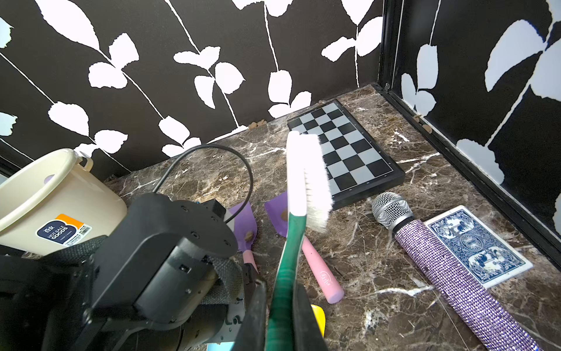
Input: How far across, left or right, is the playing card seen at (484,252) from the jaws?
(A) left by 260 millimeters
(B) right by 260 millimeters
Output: B
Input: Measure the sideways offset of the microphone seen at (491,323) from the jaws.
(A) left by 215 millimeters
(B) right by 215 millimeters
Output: B
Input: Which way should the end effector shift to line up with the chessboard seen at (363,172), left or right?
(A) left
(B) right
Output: B
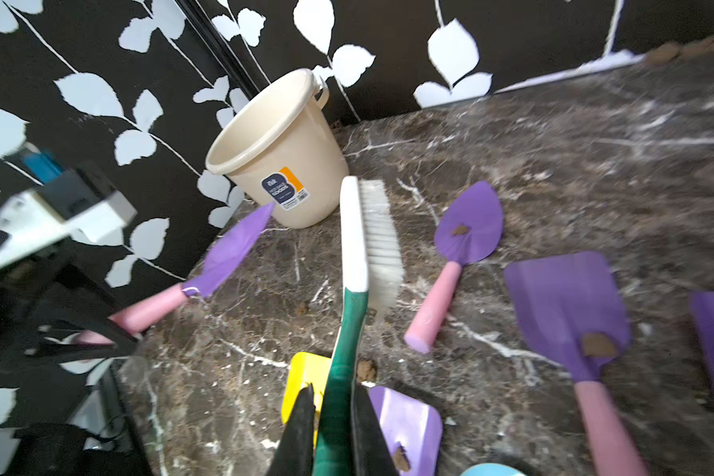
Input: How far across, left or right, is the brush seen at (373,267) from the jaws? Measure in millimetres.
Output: Right by 20 millimeters
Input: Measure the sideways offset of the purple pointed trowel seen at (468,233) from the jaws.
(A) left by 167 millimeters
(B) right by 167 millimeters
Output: B
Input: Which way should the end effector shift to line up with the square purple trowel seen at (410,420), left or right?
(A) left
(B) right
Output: B
